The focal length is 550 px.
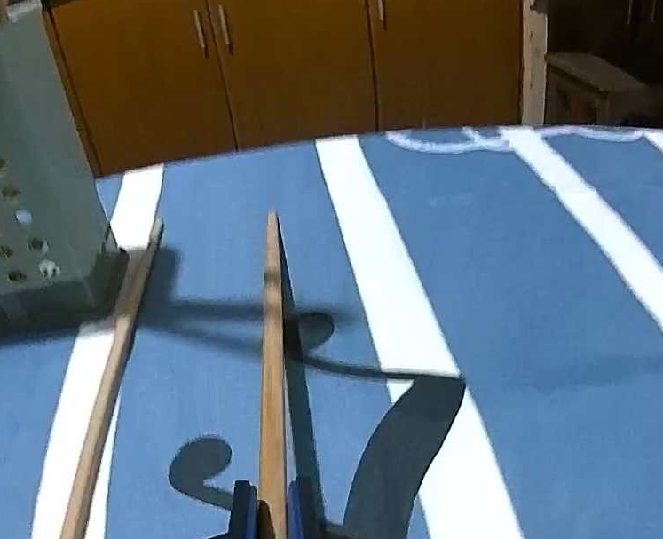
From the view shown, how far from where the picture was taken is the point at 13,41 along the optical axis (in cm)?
16.9

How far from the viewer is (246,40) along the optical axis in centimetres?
127.0

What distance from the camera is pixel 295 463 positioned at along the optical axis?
0.174m

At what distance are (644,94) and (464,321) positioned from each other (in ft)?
3.454

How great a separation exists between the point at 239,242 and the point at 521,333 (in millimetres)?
148

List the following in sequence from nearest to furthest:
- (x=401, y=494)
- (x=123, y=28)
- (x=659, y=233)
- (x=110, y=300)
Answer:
(x=401, y=494)
(x=110, y=300)
(x=659, y=233)
(x=123, y=28)

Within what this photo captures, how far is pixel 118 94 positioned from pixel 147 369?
1275mm

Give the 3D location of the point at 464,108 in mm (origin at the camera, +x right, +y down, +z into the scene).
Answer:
(375, -456, 1466)

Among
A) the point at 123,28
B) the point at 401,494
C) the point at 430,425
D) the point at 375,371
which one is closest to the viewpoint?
the point at 401,494

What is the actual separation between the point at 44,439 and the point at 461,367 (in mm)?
166

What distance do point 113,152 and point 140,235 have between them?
122.6 centimetres

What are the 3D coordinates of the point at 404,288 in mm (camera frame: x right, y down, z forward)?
(32, 8, 244)

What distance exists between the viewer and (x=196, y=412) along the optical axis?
0.194 meters

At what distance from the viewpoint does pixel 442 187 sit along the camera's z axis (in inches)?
12.38

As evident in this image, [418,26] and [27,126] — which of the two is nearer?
[27,126]

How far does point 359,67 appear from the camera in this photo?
4.464 feet

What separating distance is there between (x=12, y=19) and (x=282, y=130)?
130.4 centimetres

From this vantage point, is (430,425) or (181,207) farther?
(181,207)

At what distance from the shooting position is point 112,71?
1251 millimetres

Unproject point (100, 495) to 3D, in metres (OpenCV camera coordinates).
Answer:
(-0.080, 0.077, 0.166)

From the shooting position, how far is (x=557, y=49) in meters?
1.277

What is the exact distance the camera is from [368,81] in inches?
54.53

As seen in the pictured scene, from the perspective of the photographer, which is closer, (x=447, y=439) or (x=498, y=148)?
(x=447, y=439)
